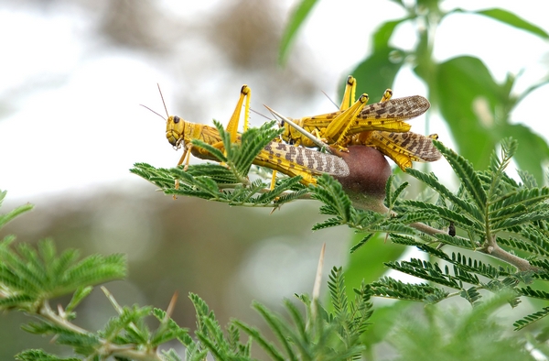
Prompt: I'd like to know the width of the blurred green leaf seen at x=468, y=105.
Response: 3.5 cm.

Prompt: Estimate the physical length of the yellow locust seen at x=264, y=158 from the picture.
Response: 6.6 cm.

